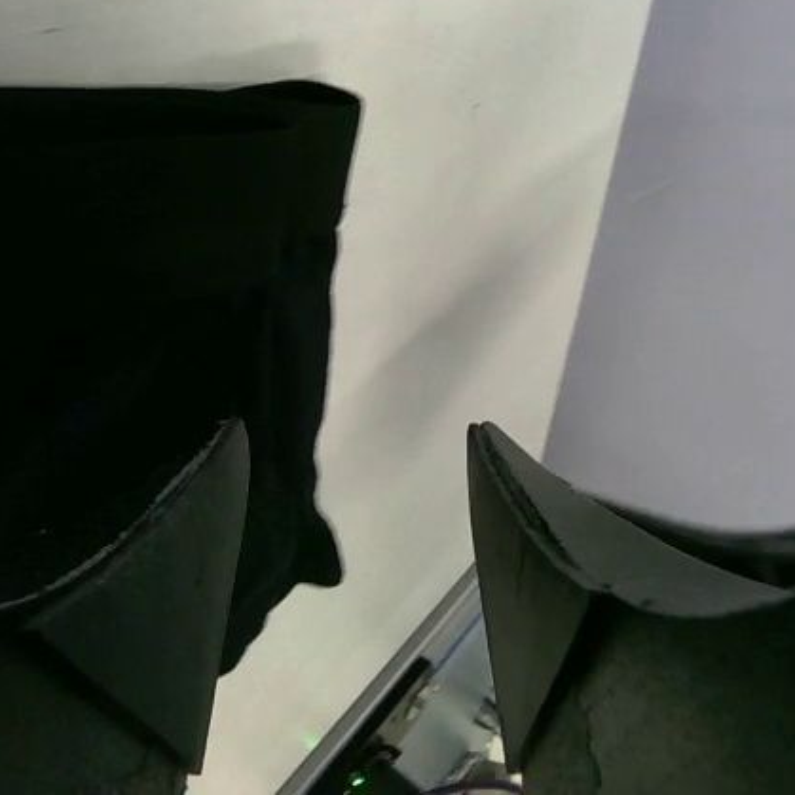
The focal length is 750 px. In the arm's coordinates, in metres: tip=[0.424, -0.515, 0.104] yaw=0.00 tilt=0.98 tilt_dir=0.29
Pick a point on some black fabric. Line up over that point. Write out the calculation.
Black fabric: pixel (40, 283)
Where the gripper would land: (155, 329)
Offset right in the picture: about -0.023 m
Offset up in the picture: about 0.024 m
Picture right, in the arm's axes = (cos(yaw), sin(yaw)) = (cos(0.00), sin(0.00)) = (1.000, 0.000)
Picture up, in the arm's axes = (-sin(yaw), cos(yaw)) = (0.000, 1.000)
Move = offset right * picture right + offset up * picture up = -0.023 * (1.000, 0.000) + 0.024 * (0.000, 1.000) = (-0.023, 0.024) m
Target = tip + move = (0.424, -0.515) + (-0.023, 0.024) = (0.401, -0.491) m
Distance to move = sqrt((-0.023)^2 + 0.024^2) = 0.033 m
Lined up before moving (within 0.02 m)? 0.033 >= 0.02, so no
